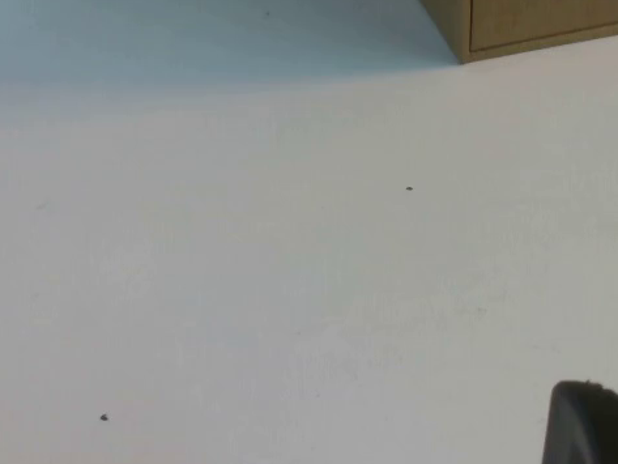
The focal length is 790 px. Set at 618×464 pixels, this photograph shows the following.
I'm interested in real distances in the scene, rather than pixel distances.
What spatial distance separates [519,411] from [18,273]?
0.209 m

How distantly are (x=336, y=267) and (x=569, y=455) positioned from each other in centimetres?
21.6

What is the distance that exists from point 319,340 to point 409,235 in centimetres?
6.7

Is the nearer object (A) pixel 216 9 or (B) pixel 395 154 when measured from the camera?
(B) pixel 395 154

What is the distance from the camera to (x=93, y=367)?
28.8 cm

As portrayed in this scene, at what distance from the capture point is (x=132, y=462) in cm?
25.4

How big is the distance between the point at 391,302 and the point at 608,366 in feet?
0.259

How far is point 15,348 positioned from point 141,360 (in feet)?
0.168

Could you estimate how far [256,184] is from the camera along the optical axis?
14.39 inches

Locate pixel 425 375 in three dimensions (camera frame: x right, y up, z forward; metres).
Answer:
(0.040, -0.050, 0.271)

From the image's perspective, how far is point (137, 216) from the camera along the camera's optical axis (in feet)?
1.167

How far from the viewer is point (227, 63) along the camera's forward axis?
457 millimetres

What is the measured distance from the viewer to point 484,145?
0.372 meters

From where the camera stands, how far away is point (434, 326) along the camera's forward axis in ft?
0.945

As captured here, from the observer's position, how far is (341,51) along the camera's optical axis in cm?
45.5

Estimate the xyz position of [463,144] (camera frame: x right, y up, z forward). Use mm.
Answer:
(72, 41, 375)

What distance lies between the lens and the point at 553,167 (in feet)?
1.161

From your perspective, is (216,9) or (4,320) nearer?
(4,320)

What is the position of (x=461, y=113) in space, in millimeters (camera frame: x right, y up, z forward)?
(75, 58, 395)

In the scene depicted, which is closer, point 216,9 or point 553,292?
point 553,292

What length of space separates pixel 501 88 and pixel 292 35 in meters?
0.134
